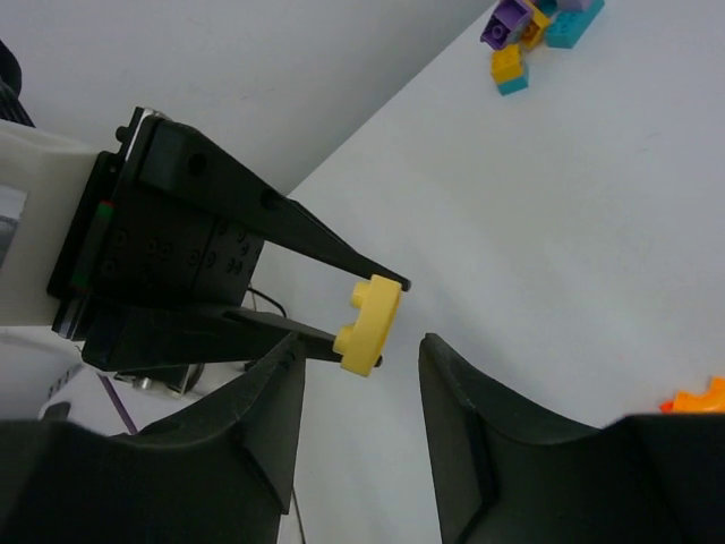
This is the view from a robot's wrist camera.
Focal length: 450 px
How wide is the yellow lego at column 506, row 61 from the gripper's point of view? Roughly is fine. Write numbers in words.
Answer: Four centimetres
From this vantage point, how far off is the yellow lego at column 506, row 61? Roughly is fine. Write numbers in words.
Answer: Forty-nine centimetres
